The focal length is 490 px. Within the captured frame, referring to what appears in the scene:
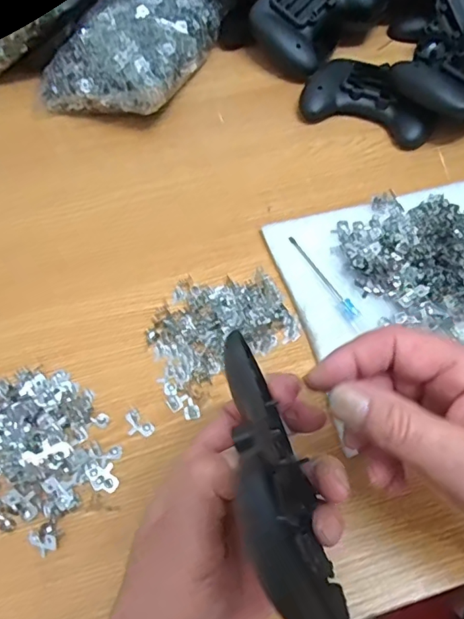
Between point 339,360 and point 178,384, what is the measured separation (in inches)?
5.43

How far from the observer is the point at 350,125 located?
0.467m

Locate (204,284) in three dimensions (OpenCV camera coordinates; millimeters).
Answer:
(-21, -19, 375)

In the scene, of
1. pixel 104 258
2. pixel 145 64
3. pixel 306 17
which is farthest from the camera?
pixel 306 17

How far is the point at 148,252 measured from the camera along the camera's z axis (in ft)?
1.288

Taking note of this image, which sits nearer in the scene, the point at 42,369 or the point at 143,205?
the point at 42,369

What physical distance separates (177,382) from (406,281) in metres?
0.178

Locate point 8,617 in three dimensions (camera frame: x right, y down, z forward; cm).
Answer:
(-12.6, 17.3, 27.1)

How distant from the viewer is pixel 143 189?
0.422 metres

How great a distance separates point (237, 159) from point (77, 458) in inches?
11.33

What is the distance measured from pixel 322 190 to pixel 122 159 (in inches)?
7.10

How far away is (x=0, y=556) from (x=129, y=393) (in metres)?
0.120

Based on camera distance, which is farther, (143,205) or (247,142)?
(247,142)

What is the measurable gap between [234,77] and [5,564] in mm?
470

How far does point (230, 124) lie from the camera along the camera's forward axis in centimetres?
47.0

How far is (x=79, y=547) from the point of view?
0.934 feet

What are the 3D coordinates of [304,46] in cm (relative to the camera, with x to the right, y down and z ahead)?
(7.1, -25.9, 48.5)

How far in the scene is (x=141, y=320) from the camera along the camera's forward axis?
1.180 feet

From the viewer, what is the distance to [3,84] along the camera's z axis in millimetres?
506

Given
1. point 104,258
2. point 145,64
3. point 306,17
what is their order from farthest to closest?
point 306,17 > point 145,64 > point 104,258

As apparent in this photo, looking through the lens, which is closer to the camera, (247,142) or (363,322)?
(363,322)

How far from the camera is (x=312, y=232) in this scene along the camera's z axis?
0.390 metres

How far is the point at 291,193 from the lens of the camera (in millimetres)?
425
